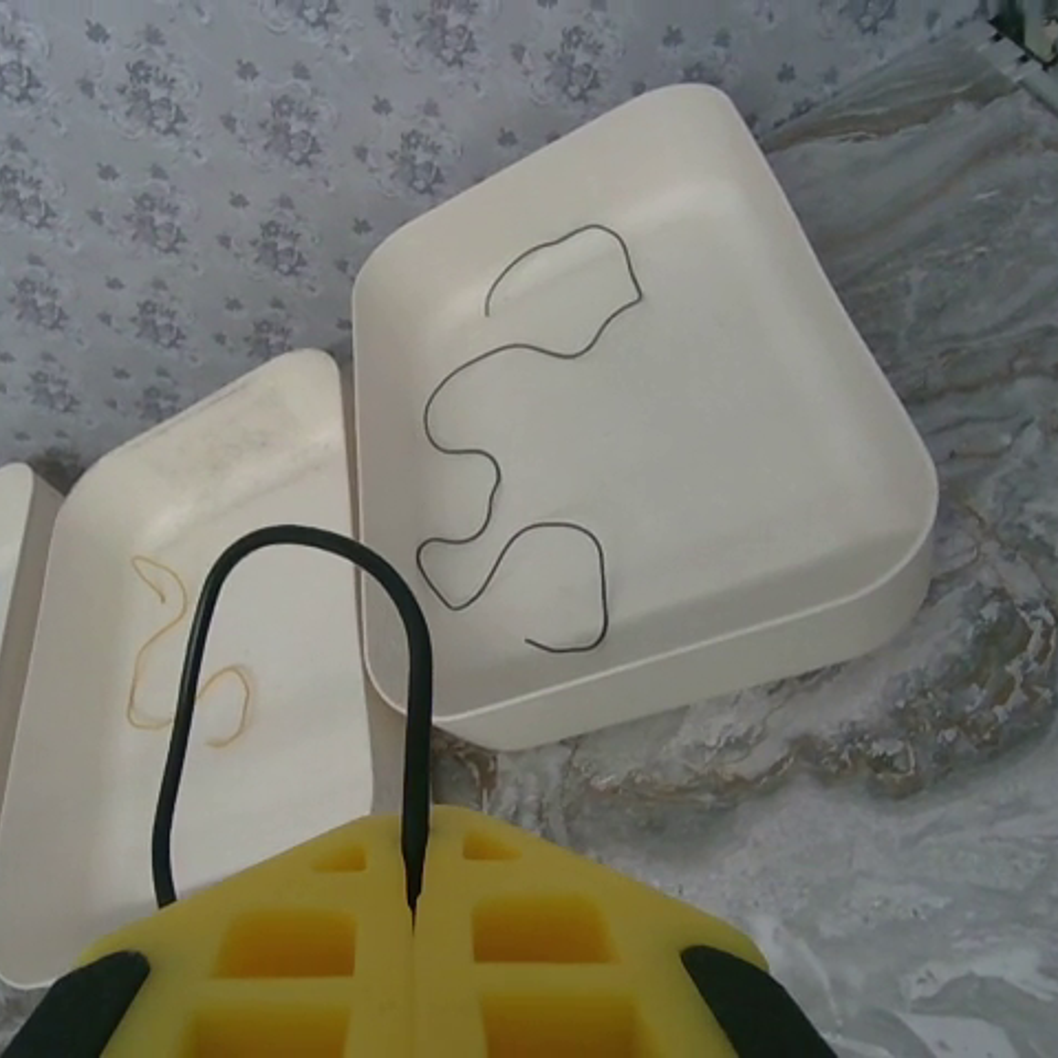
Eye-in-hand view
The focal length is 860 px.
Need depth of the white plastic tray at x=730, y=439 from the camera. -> Looks like 18.0 inches.
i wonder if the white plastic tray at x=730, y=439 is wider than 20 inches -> No
